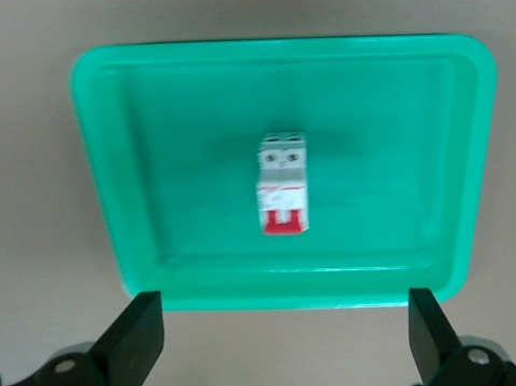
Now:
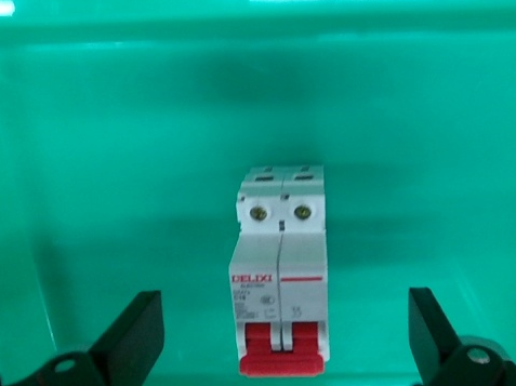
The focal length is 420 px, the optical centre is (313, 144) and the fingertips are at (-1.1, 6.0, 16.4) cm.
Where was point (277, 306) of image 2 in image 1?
[280, 202]
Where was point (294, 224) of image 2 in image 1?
[288, 163]
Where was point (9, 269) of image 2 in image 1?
[128, 190]
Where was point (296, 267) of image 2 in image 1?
[290, 183]
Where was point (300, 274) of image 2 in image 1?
[292, 186]
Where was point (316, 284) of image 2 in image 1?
[300, 190]
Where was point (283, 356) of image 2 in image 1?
[283, 225]
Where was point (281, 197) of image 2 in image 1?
[282, 149]
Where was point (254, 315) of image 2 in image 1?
[269, 206]
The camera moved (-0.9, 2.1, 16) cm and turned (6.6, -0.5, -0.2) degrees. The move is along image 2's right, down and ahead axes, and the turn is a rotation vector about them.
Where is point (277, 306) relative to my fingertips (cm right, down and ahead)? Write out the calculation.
In image 1: (280, 202)
Lens distortion: small
Without the rotation = (280, 202) rotated by (-6.6, 0.5, 0.2) degrees = (283, 252)
Shift in y = 252 − 306 = -54 px
Pixels from centre = 252 − 144 = 108 px
Depth = (focal length × move down − pixels from centre × move ahead) / shift = (420 × 2.1 − 108 × 16) / (-54) = (882 − 1728) / (-54) = -846 / (-54) = 15.7 cm
Right of the camera = (x − centre x) × depth / focal length = (277 − 313) × 15.7 / 420 = -1.3 cm
Down from the camera = (y − centre y) × depth / focal length = (306 − 144) × 15.7 / 420 = 6.1 cm
Offset = (right, down, depth) − fingertips = (-1.3, 6.1, 15.7) − (-1.1, 6.0, 16.4) = (-0.2, 0.1, -0.7) cm
Between the fingers? yes
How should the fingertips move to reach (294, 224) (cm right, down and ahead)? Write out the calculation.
In image 1: (288, 163)
Lens distortion: small
Without the rotation = (288, 163) rotated by (-6.6, 0.5, 0.2) degrees = (291, 212)
Shift in y = 212 − 224 = -12 px
Pixels from centre = 212 − 144 = 68 px
Depth = (focal length × move down − pixels from centre × move ahead) / shift = (420 × 2.1 − 68 × 16) / (-12) = (882 − 1088) / (-12) = -206 / (-12) = 17.2 cm
Right of the camera = (x − centre x) × depth / focal length = (294 − 313) × 17.2 / 420 = -0.8 cm
Down from the camera = (y − centre y) × depth / focal length = (224 − 144) × 17.2 / 420 = 3.3 cm
Offset = (right, down, depth) − fingertips = (-0.8, 3.3, 17.2) − (-1.1, 6.0, 16.4) = (0.3, -2.7, 0.8) cm
Between the fingers? no
